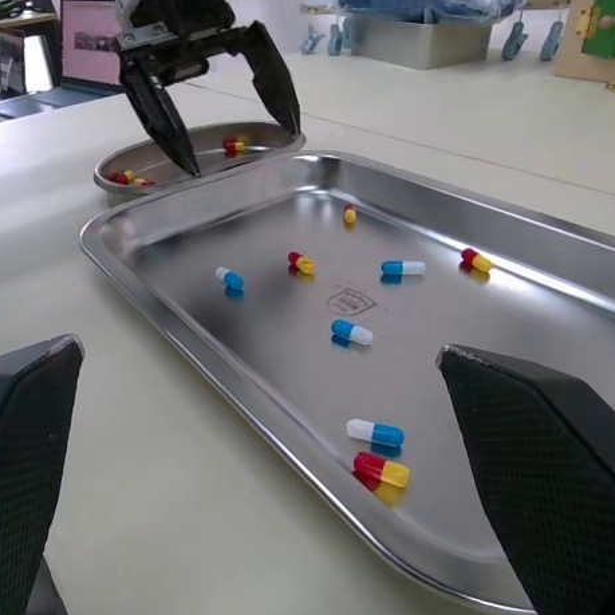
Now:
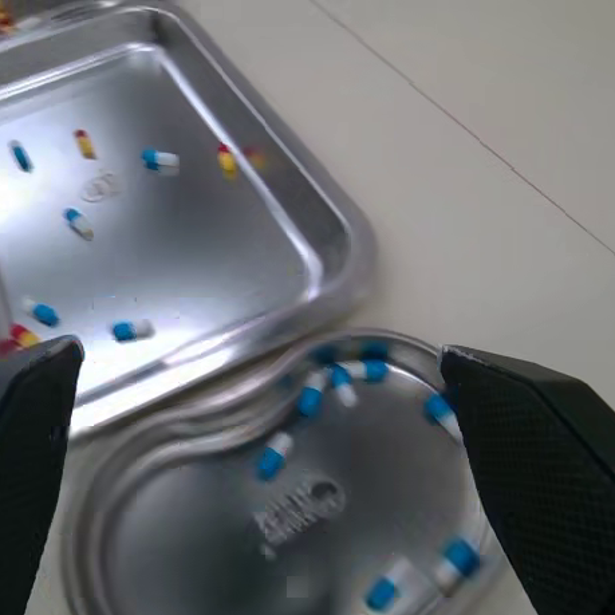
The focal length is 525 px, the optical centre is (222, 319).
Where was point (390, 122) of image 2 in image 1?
out of view
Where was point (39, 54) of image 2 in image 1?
[212, 195]
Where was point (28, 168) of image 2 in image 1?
[241, 290]
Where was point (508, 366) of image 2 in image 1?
on the gripper
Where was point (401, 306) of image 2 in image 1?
out of view
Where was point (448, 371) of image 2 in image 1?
on the gripper
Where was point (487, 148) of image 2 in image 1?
out of view
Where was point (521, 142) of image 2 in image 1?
out of view
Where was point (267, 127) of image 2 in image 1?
[518, 223]
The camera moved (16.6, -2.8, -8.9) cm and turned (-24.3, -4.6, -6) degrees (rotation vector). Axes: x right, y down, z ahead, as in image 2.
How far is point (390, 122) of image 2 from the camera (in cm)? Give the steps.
Match in image 1: out of view, so can't triangulate
Estimated depth ≈ 33.2 cm
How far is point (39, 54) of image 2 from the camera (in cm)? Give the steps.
Match in image 1: (212, 195)
Lens distortion: small
With the camera's turn undone = (212, 195) rotated by (24.3, 4.6, 6) degrees = (287, -84)
Shift in x = 287 - 39 = 248 px
Pixels from centre = 287 - 222 = 65 px
Depth = (focal length · move right - pixels from centre · move ahead) / shift = (525 · 16.6 - 65 · (-8.9)) / 248 = (8715 - (-578.5)) / 248 = 9293.5 / 248 = 37.5 cm
